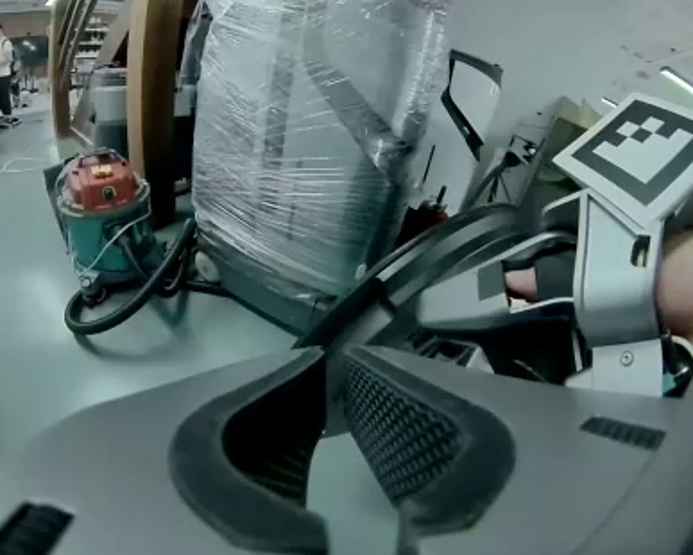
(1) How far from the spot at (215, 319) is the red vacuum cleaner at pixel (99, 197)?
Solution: 55.1 centimeters
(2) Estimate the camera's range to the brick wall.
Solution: not in view
